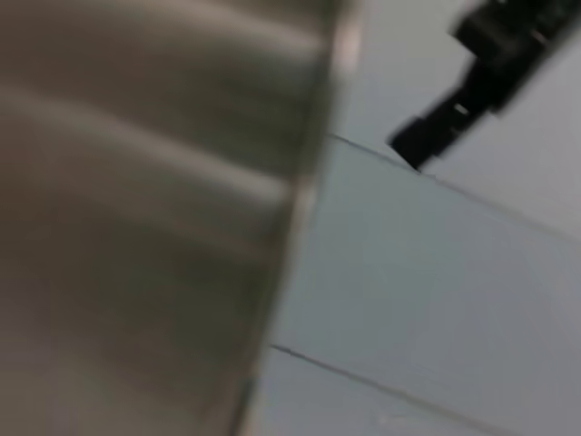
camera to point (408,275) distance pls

approx. 69.4 cm

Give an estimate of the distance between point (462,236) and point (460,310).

approx. 13.4 cm

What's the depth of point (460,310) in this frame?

approx. 68.4 cm

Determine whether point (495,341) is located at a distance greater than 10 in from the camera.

yes

